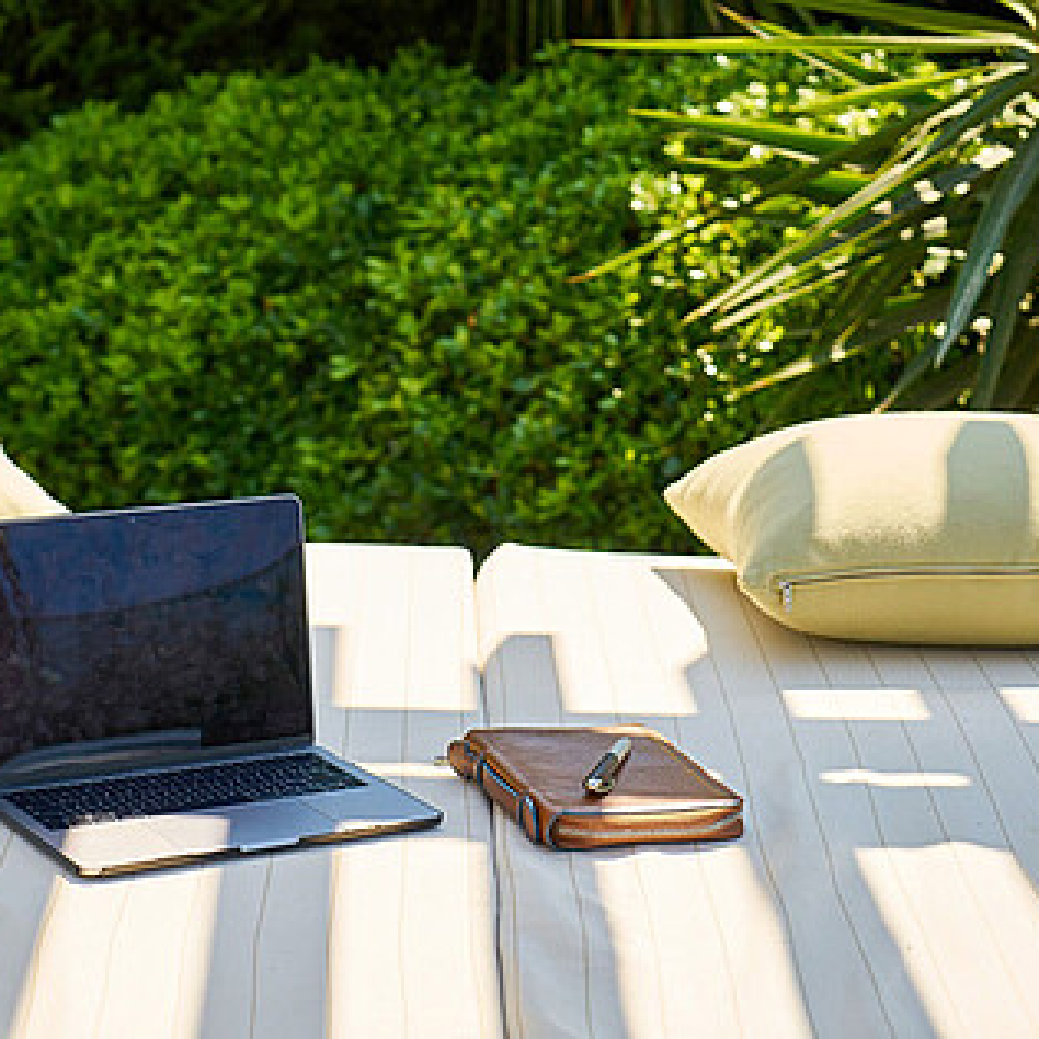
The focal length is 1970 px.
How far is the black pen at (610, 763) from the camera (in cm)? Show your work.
Opposite edges: (632, 739), (589, 794)
Real span across the view ≈ 6.5 cm
Span in the image = sqrt((632 - 589)^2 + (794 - 739)^2) = 70 px
Depth = focal length * real span / span in the image = 1970 * 6.5 / 70 = 182.9 cm
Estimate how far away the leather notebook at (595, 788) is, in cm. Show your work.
Opposite edges: (483, 793), (739, 793)
Real span across the view ≈ 23.3 cm
Span in the image = 739 - 483 = 256 px
Depth = focal length * real span / span in the image = 1970 * 23.3 / 256 = 179.3 cm
